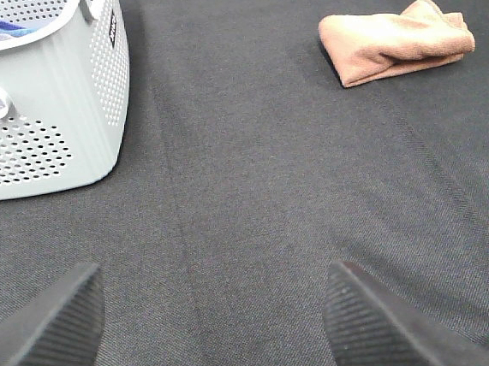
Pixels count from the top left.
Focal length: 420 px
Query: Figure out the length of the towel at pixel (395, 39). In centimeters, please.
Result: around 17.6cm
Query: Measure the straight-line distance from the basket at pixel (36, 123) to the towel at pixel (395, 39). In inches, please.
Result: Looks like 16.8in.
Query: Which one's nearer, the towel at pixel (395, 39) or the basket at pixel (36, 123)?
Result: The closer one is the basket.
